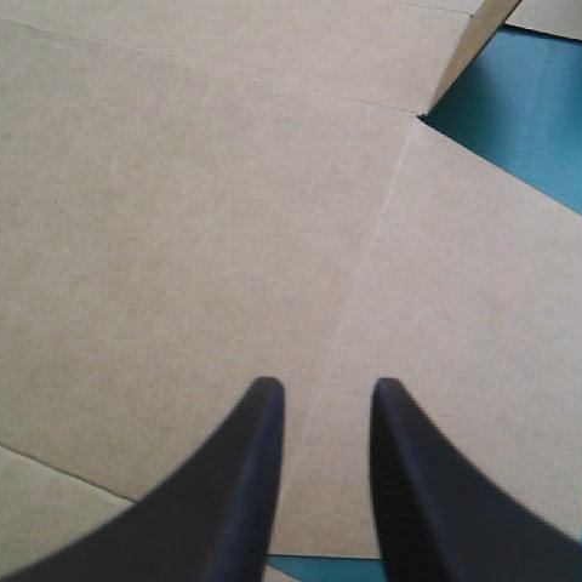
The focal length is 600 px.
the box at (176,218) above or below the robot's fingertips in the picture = above
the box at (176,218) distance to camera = 26.7cm
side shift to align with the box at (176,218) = 6.6cm to the left
